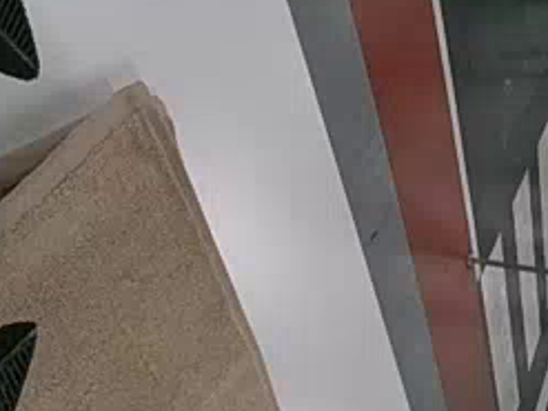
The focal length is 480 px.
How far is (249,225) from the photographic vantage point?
369mm

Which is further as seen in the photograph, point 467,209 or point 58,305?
point 467,209

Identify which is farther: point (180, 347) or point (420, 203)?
point (420, 203)

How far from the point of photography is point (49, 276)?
0.244 metres

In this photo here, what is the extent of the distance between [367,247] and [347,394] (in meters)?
1.775

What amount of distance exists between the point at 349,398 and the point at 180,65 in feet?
1.285

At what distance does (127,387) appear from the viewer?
0.291 metres

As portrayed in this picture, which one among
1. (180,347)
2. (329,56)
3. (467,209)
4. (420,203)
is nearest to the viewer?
(180,347)

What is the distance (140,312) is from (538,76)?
4.859m

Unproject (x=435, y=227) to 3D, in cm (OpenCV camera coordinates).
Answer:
(93.2, 12.8, 289.2)

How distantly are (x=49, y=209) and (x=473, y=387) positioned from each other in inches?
157.44

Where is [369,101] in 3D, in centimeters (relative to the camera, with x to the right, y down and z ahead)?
(41.8, -46.4, 217.8)

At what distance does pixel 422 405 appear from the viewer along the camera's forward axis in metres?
2.935

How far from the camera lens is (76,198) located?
0.829 feet

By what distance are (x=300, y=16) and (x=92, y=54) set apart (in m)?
1.615

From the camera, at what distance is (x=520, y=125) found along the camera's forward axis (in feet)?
13.256

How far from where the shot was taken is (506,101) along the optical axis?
372.7 centimetres

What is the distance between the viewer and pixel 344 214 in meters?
0.481

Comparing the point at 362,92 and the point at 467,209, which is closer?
the point at 362,92

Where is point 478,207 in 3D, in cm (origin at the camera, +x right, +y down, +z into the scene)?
(138.1, 1.4, 341.4)

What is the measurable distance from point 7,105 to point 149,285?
0.444ft

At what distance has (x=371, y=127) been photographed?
2208 mm

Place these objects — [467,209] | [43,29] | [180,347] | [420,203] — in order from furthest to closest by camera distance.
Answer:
1. [467,209]
2. [420,203]
3. [180,347]
4. [43,29]
